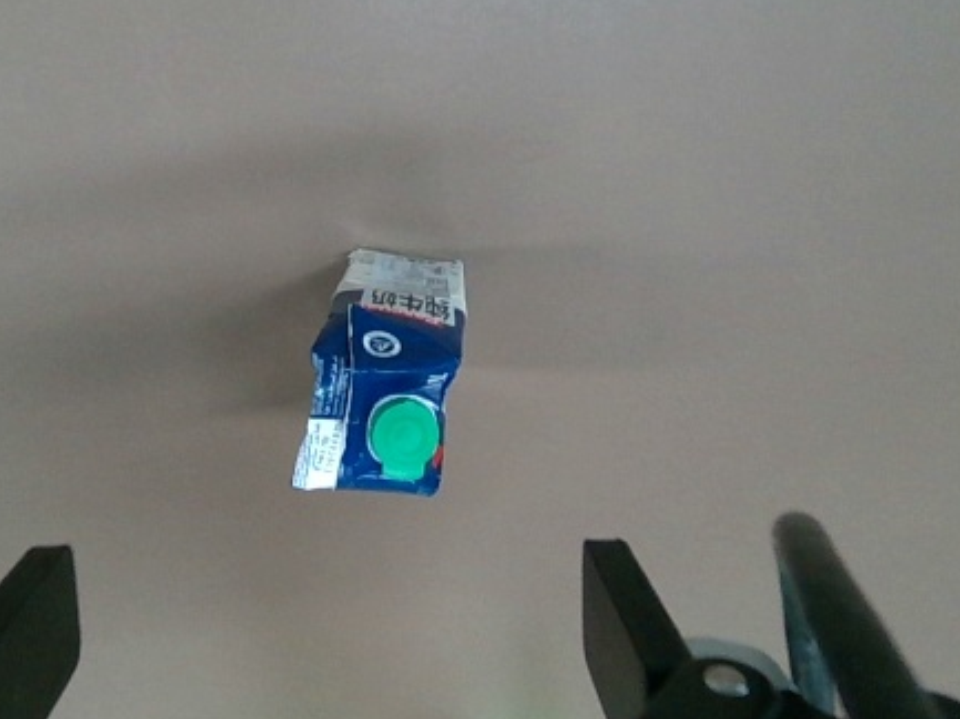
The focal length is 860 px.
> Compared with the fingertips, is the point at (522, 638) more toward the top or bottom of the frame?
Bottom
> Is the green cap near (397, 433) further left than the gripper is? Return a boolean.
False
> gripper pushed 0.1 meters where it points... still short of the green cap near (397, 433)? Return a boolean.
True
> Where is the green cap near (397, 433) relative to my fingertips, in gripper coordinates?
0.018 meters to the right / 0.050 meters down / 0.214 meters forward
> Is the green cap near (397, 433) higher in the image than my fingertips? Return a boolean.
True
